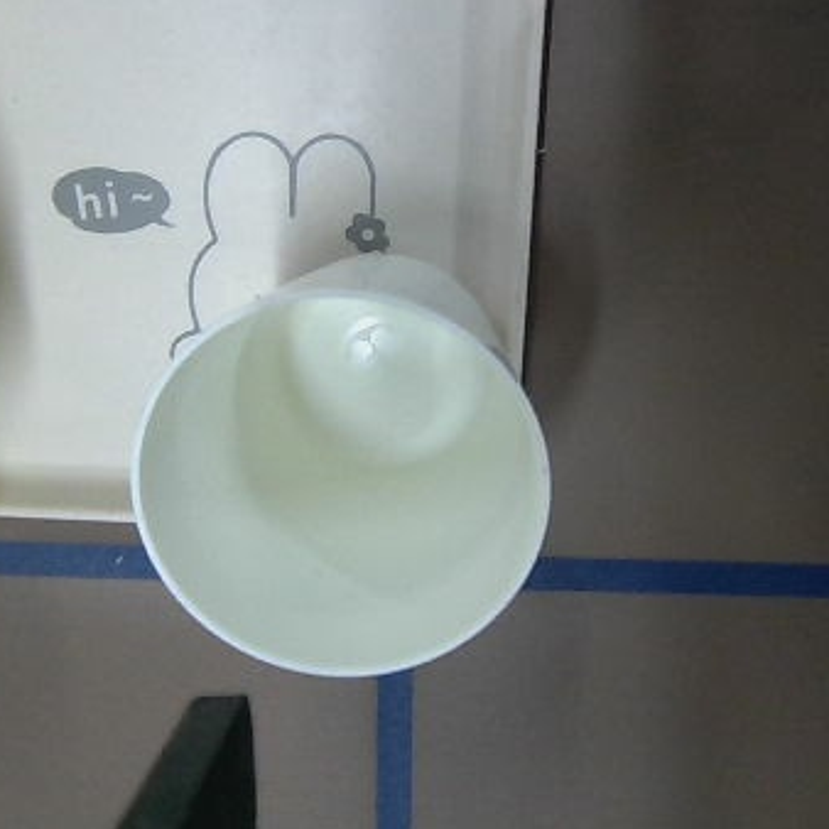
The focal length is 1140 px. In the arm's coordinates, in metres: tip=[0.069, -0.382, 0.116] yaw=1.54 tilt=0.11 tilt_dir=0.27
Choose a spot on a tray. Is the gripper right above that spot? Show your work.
Tray: at (175, 33)
Going straight down, the gripper lands at: (554, 413)
Error right in the image ≈ -0.089 m
Error up in the image ≈ 0.099 m
Image right, in the arm's axes = (cos(yaw), sin(yaw)) = (cos(1.54), sin(1.54)) = (0.031, 1.000)
Image up, in the arm's axes = (-sin(yaw), cos(yaw)) = (-1.000, 0.031)
Move = error right * image right + error up * image up = -0.089 * (0.031, 1.000) + 0.099 * (-1.000, 0.031) = (-0.102, -0.086) m
New position = tip + move = (0.069, -0.382) + (-0.102, -0.086) = (-0.033, -0.468) m
Length of the move = sqrt((-0.102)^2 + (-0.086)^2) = 0.133 m
Lined up (within 0.02 m)? 0.133 >= 0.02, so no
